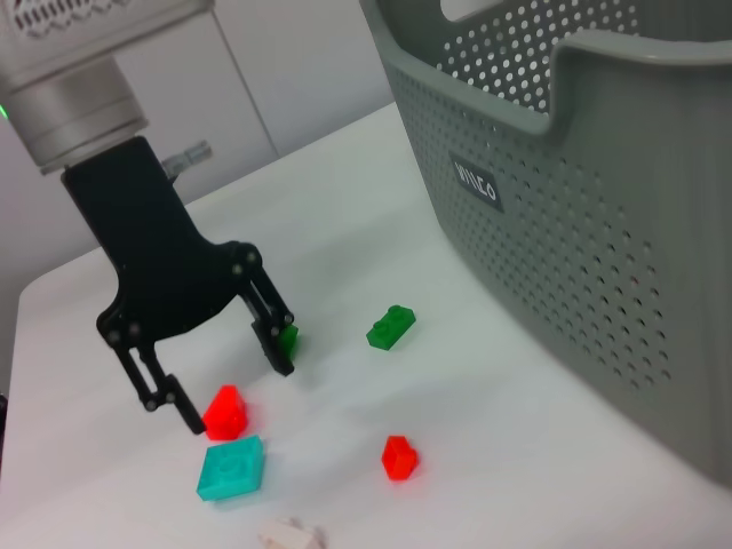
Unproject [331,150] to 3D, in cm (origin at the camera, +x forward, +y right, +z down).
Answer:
(74.2, -4.5, -13.7)

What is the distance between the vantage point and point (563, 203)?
0.27 m

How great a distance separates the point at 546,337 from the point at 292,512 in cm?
16.2

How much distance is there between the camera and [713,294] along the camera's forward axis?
0.717 ft

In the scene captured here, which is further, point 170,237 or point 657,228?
point 170,237

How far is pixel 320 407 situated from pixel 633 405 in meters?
0.18

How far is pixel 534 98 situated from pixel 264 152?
365mm

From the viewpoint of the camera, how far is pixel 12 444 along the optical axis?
0.50 m

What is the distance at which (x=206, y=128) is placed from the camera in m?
0.76

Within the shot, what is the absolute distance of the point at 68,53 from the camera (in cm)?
27.4

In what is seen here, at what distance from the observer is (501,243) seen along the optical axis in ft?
1.19

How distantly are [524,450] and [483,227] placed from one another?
11.9cm

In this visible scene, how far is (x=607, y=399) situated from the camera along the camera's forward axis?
339 mm

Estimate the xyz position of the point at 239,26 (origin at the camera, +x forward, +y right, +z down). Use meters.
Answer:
(0.727, -0.139, -0.262)

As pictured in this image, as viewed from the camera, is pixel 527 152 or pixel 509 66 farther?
pixel 509 66

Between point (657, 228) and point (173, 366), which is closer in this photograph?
point (657, 228)

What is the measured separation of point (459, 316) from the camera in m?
0.44
